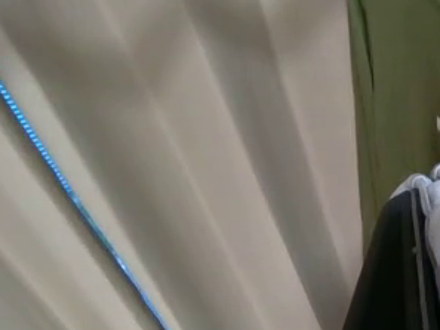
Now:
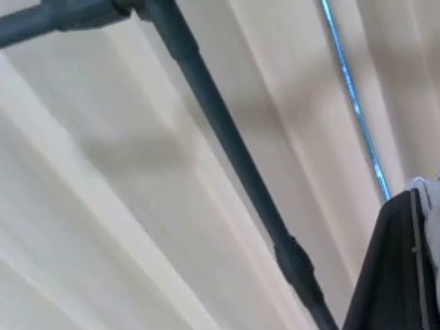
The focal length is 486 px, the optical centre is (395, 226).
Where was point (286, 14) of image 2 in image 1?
out of view
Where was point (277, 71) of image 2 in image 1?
out of view
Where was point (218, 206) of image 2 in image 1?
out of view
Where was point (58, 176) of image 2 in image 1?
out of view
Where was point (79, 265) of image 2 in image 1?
out of view
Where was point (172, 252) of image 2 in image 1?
out of view
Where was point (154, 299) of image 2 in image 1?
out of view
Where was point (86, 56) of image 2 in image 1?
out of view
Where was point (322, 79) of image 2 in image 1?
out of view
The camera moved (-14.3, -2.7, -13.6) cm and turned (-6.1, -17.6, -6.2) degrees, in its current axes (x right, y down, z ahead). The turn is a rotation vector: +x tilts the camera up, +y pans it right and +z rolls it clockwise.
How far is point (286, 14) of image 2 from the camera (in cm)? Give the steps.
Match in image 1: out of view, so can't triangulate
Depth ≈ 50.1 cm
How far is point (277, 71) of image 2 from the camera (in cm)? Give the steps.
Match in image 1: out of view, so can't triangulate
Depth ≈ 54.4 cm
